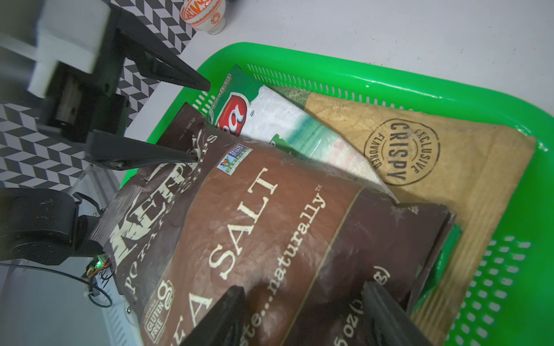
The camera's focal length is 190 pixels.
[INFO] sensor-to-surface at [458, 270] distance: 5 in.
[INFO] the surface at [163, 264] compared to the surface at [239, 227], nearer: The surface at [239, 227].
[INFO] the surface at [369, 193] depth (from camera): 5 in.
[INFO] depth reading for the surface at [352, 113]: 7 in.
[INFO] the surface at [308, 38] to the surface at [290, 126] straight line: 10 in.
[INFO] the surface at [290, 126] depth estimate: 7 in.
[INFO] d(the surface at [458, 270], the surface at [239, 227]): 5 in.
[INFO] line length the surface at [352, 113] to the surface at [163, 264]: 7 in.
